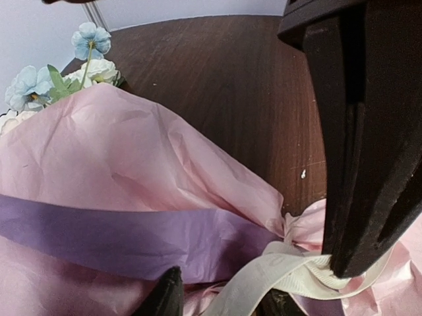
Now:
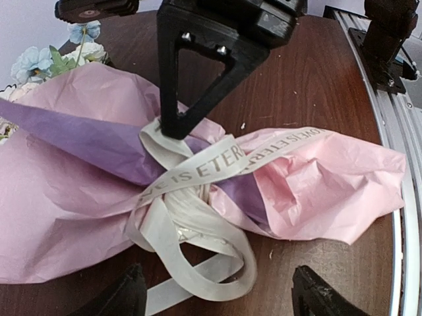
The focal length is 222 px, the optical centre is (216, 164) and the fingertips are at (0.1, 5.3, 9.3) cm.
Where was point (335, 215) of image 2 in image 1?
out of view
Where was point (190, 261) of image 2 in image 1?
out of view
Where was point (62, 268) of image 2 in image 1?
out of view
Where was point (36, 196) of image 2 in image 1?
out of view
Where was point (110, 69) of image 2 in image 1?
[124, 94]
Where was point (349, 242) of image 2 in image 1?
out of view
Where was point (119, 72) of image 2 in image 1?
[136, 100]
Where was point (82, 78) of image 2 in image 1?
[85, 107]
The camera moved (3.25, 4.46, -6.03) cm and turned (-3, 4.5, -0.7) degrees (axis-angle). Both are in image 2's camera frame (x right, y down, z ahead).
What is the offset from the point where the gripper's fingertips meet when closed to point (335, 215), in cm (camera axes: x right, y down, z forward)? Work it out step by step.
In image 1: out of view, so can't triangulate
Estimated depth ≈ 10.4 cm
Right of the camera ≈ 6.3 cm
Down from the camera ≈ 2.7 cm
Offset = (right, down, depth) - fingertips = (6.3, 2.7, 10.4) - (0.1, 5.3, 9.3) = (6.2, -2.6, 1.1) cm
Would the fingertips close on that exact spot? no
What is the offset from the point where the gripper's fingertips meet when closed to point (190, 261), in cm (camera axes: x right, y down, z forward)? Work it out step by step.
In image 1: out of view, so can't triangulate
Estimated depth ≈ 18.8 cm
Right of the camera ≈ -2.4 cm
Down from the camera ≈ 8.8 cm
Offset = (right, down, depth) - fingertips = (-2.4, 8.8, 18.8) - (0.1, 5.3, 9.3) = (-2.5, 3.5, 9.5) cm
Would the fingertips close on that exact spot? no
